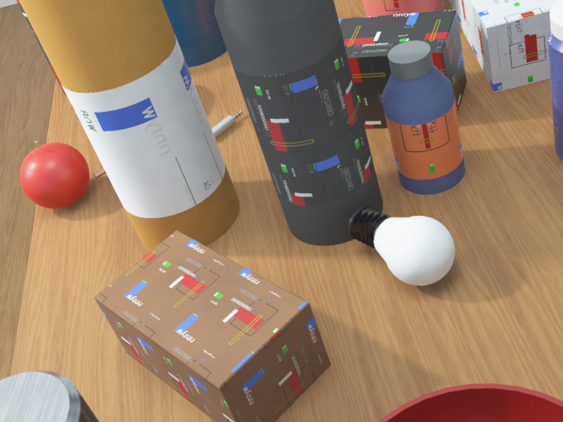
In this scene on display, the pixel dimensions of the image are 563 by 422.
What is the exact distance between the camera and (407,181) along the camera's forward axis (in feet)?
2.05

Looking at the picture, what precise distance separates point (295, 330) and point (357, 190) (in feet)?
0.46

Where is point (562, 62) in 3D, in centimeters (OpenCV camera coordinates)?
(18.8, -9.9, 54.3)

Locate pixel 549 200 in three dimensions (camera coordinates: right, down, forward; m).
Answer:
(0.192, -0.007, 0.581)

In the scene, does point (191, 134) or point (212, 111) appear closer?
point (191, 134)

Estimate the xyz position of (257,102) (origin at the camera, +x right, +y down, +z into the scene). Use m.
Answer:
(-0.016, -0.072, 0.537)

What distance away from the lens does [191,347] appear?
0.48 m

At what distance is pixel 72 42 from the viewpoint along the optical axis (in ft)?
1.73

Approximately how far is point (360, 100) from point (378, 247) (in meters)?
0.18

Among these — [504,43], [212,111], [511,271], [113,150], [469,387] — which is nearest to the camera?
[469,387]

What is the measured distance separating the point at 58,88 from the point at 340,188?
478 mm

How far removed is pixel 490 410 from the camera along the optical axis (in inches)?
16.69

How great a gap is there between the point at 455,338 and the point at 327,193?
136 millimetres

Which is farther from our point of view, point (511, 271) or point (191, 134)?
point (191, 134)

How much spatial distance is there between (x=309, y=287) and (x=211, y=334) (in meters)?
0.11

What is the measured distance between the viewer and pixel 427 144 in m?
0.59

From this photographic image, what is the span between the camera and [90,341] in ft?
1.96

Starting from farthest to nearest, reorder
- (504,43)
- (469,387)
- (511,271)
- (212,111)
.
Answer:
1. (212,111)
2. (504,43)
3. (511,271)
4. (469,387)

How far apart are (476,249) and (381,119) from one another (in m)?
0.17

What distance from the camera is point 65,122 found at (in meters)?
0.86

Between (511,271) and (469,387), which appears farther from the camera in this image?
(511,271)

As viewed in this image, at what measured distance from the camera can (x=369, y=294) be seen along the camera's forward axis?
55.8cm

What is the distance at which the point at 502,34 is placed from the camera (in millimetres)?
663
